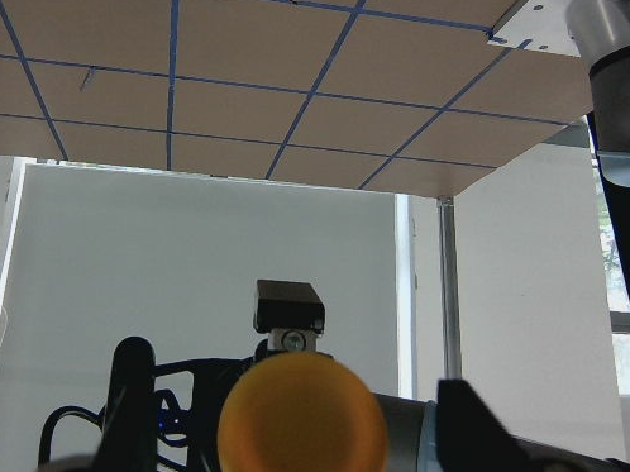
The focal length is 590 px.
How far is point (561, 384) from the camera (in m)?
2.559
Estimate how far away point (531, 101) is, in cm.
100.1
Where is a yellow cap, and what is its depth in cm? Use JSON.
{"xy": [302, 432], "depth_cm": 13.5}
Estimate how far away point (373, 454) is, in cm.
11.4
